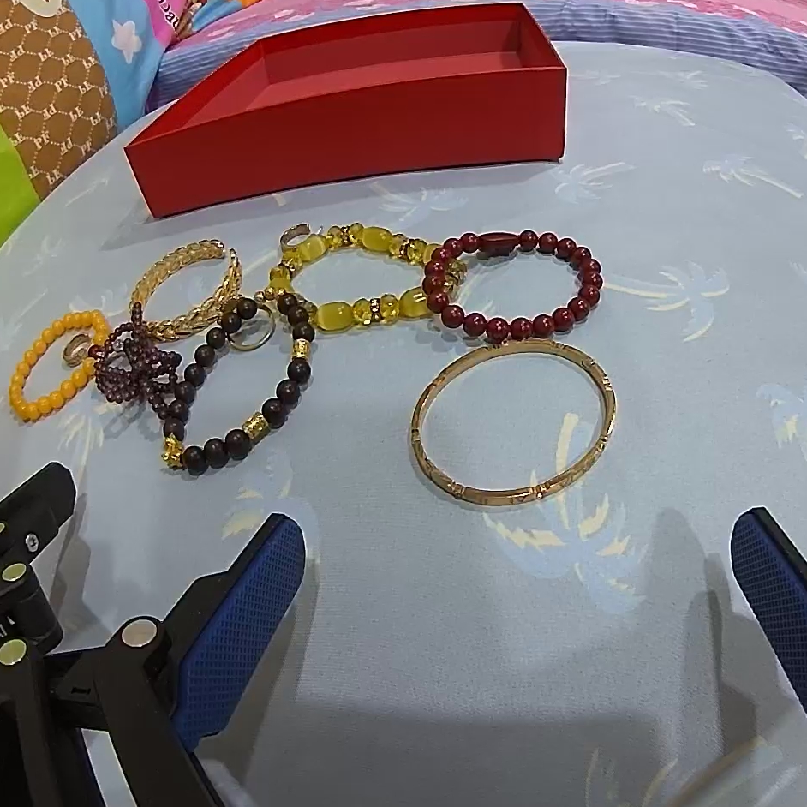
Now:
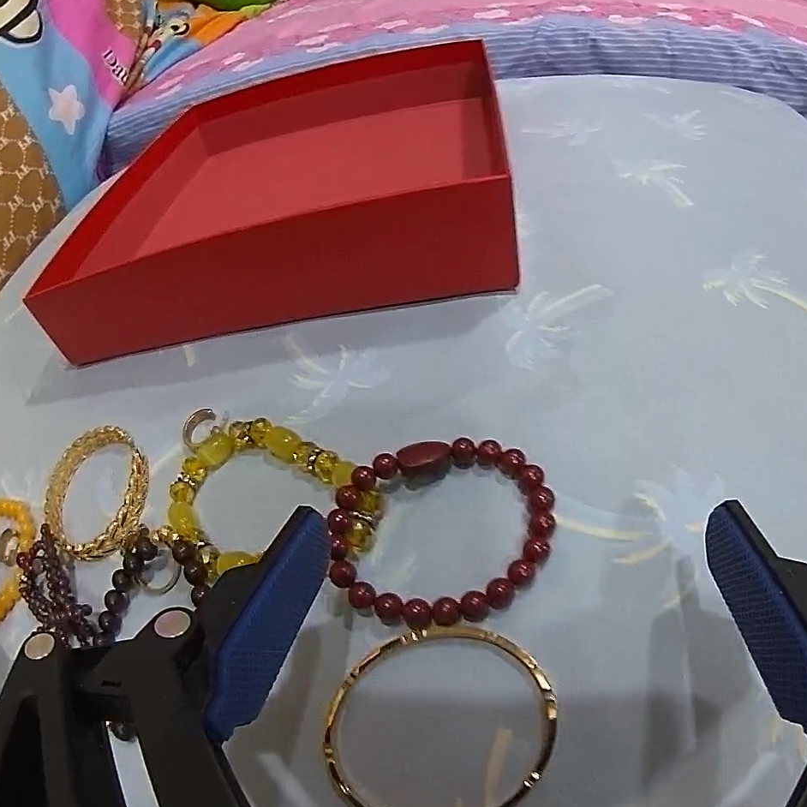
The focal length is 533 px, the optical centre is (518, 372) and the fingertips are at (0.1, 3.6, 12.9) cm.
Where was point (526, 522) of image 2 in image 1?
[579, 283]
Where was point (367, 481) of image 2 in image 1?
[456, 250]
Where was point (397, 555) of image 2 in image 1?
[479, 300]
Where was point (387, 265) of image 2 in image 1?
[463, 129]
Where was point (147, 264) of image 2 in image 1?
[252, 117]
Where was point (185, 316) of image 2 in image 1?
[277, 169]
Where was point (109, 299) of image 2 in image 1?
[213, 148]
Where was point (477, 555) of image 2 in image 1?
[542, 300]
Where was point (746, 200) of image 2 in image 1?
[737, 127]
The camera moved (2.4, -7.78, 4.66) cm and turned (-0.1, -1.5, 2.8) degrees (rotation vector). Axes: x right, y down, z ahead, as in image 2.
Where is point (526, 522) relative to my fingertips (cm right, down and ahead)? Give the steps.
Match in image 1: (579, 283)
Lens distortion: small
With the camera's turn undone = (579, 283) rotated by (0.1, 1.5, -2.8) degrees = (589, 279)
Disparity in y = 279 - 522 = -243 px
Pixels from centre = 279 - 372 = -93 px
Depth = (focal length * move down - pixels from centre * move ahead) / disparity = (533 * (-7.78) - (-93) * 4.66) / (-243) = (-4146.74 - (-433.38)) / (-243) = -3713.36 / (-243) = 15.3 cm
Right of the camera = (x - centre x) * depth / focal length = (526 - 518) * 15.3 / 533 = 0.2 cm
Down from the camera = (y - centre y) * depth / focal length = (522 - 372) * 15.3 / 533 = 4.3 cm
Offset = (right, down, depth) - fingertips = (0.2, 4.3, 15.3) - (0.1, 3.6, 12.9) = (0.1, 0.7, 2.4) cm
Is that point where the fingertips would close? no
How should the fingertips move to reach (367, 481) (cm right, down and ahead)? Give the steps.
Match in image 1: (456, 250)
Lens distortion: small
With the camera's turn undone = (456, 250) rotated by (0.1, 1.5, -2.8) degrees = (464, 252)
Disparity in y = 252 - 481 = -229 px
Pixels from centre = 252 - 372 = -120 px
Depth = (focal length * move down - pixels from centre * move ahead) / disparity = (533 * (-7.78) - (-120) * 4.66) / (-229) = (-4146.74 - (-559.2)) / (-229) = -3587.54 / (-229) = 15.7 cm
Right of the camera ~ -4.6 cm
Down from the camera ~ 3.4 cm
Offset = (right, down, depth) - fingertips = (-4.6, 3.4, 15.7) - (0.1, 3.6, 12.9) = (-4.7, -0.2, 2.8) cm
Is that point where the fingertips would close? no
